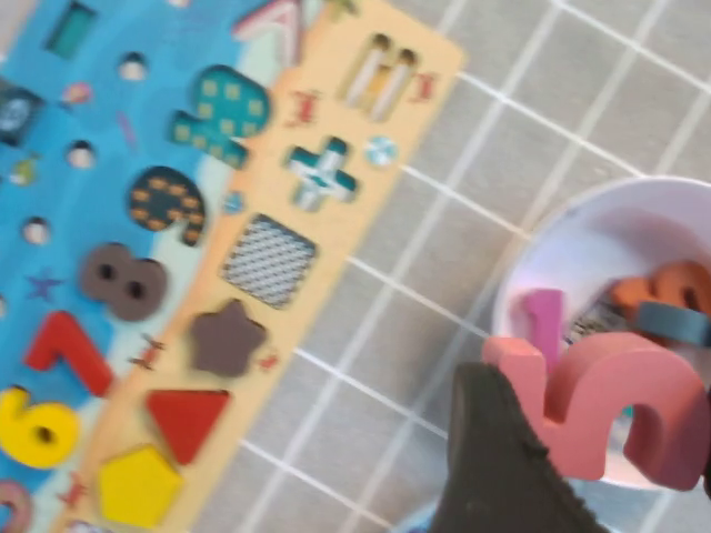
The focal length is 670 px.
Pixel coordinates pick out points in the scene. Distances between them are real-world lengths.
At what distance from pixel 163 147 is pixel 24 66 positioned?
0.236 feet

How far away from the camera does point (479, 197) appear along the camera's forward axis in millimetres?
300

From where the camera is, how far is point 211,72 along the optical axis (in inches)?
11.89

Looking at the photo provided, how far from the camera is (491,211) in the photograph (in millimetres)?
300

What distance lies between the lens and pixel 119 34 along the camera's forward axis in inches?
11.95

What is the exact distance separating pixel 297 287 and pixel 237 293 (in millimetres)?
27

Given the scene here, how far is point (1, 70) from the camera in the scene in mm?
302

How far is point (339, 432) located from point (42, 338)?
0.440ft

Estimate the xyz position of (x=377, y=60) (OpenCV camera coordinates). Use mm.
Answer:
(9, -95, 301)

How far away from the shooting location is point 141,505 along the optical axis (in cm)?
29.4

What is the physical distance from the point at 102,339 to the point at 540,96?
8.66 inches

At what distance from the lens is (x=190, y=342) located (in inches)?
11.75

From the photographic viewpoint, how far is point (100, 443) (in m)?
0.296

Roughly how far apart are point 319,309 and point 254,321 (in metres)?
0.029

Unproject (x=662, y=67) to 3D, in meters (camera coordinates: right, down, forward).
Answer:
(0.133, -0.090, 0.298)

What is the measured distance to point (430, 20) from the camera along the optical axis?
0.989 feet

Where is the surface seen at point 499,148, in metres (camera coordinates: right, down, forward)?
(0.063, -0.056, 0.300)
